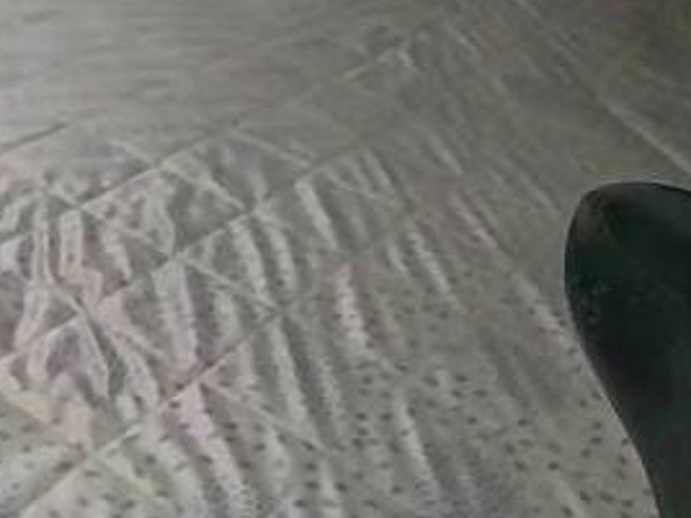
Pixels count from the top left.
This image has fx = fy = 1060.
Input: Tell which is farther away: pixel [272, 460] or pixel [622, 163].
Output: Between pixel [272, 460] and pixel [622, 163], the one lying at greater depth is pixel [622, 163].
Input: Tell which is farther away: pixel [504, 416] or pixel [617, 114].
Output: Between pixel [504, 416] and pixel [617, 114], the one lying at greater depth is pixel [617, 114].
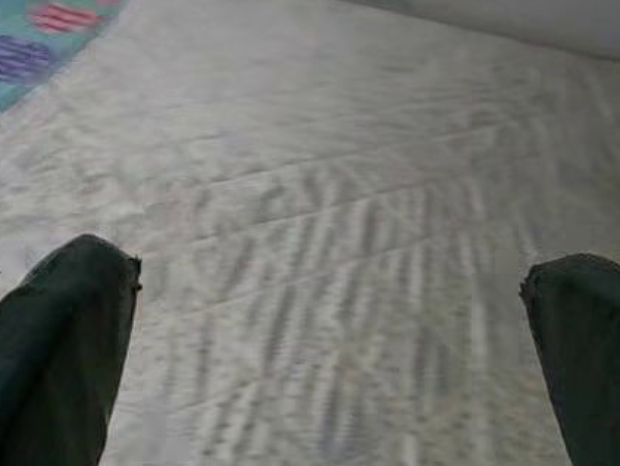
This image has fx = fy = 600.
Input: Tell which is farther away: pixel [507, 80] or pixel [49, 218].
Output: Between pixel [507, 80] and pixel [49, 218], the one lying at greater depth is pixel [507, 80].
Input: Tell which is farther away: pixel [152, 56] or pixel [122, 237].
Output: Between pixel [152, 56] and pixel [122, 237], the one lying at greater depth is pixel [152, 56].
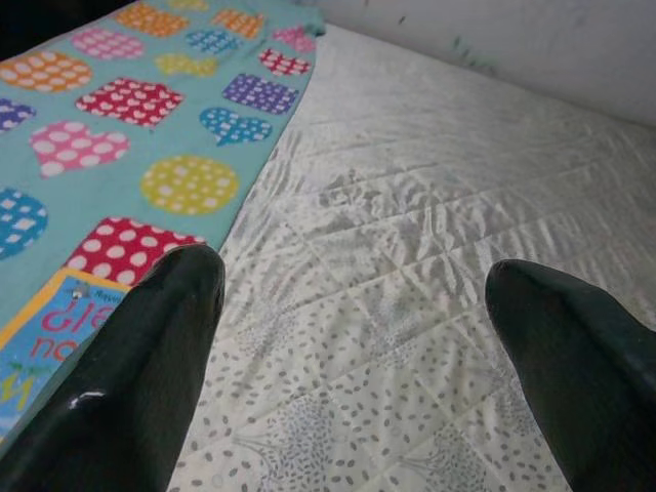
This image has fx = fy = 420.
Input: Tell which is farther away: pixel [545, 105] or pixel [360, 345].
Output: Between pixel [545, 105] and pixel [360, 345], the one lying at greater depth is pixel [545, 105].
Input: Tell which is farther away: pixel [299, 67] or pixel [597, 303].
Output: Between pixel [299, 67] and pixel [597, 303], the one lying at greater depth is pixel [299, 67].
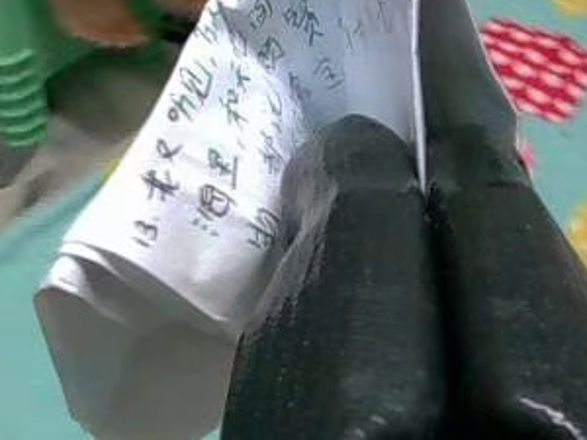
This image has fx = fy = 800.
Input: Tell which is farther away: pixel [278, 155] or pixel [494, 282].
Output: Between pixel [278, 155] and pixel [494, 282], the one lying at greater depth is pixel [278, 155].
